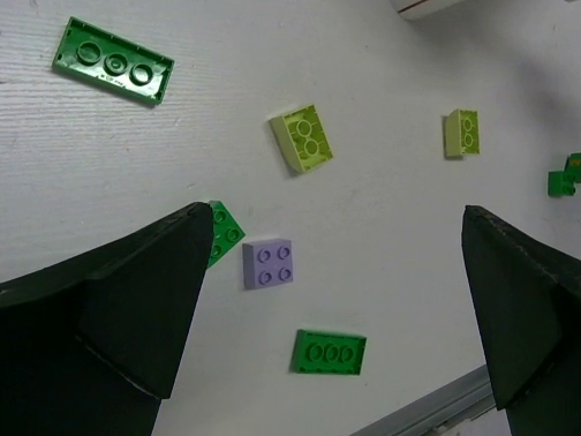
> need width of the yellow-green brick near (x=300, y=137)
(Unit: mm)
about 37 millimetres
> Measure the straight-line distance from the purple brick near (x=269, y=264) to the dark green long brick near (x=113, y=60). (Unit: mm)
about 172 millimetres
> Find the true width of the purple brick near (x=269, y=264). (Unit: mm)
about 36 millimetres
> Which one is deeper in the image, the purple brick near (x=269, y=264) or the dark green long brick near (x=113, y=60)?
the purple brick
